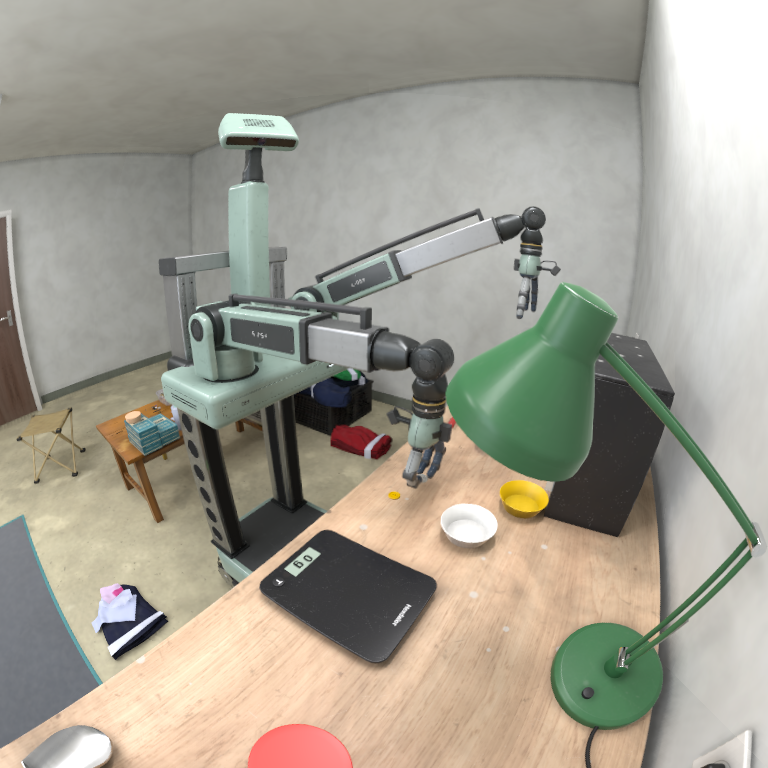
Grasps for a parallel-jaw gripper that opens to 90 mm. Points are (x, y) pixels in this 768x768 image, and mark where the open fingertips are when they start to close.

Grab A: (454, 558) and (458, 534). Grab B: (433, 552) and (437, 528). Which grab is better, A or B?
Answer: A

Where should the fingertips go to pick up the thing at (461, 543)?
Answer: [[441, 542], [484, 548]]

